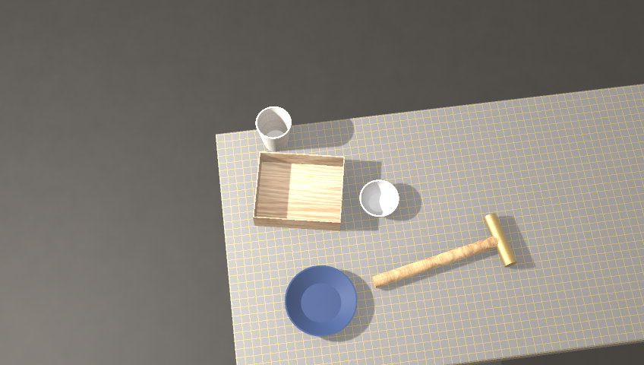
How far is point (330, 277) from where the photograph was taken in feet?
5.821

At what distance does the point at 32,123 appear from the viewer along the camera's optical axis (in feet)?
8.530

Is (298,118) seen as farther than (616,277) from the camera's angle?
Yes

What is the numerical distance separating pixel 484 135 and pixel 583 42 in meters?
0.965

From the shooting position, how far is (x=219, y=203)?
250.3 centimetres

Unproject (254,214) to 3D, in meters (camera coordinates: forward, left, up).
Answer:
(1.784, 0.138, -0.064)

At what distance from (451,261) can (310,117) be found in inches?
37.11

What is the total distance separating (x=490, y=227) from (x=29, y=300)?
1.310m

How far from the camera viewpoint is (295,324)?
5.668ft

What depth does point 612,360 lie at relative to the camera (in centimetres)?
233.1

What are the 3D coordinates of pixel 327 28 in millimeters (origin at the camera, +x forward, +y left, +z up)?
(2716, -18, 474)

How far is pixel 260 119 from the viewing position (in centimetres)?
184.1

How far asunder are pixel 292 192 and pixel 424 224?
0.927 feet

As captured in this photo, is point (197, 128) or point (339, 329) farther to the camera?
point (197, 128)

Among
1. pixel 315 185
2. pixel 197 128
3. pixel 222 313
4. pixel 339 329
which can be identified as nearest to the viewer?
pixel 339 329

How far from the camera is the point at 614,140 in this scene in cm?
189.7

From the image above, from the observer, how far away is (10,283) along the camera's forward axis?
2.419 m
